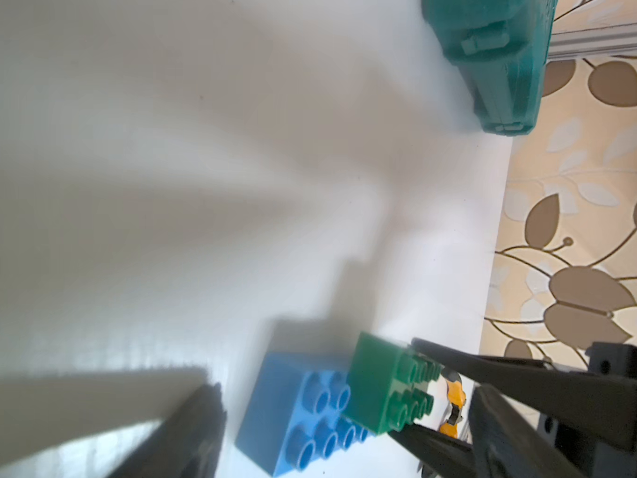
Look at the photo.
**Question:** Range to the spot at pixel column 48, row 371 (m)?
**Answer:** Roughly 0.069 metres from the viewpoint.

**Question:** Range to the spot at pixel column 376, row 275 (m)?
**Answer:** Roughly 0.180 metres from the viewpoint.

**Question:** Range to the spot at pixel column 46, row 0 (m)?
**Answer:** Roughly 0.057 metres from the viewpoint.

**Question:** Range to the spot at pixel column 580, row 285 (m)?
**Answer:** Roughly 0.566 metres from the viewpoint.

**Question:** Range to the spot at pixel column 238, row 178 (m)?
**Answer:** Roughly 0.095 metres from the viewpoint.

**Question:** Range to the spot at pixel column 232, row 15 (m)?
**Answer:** Roughly 0.083 metres from the viewpoint.

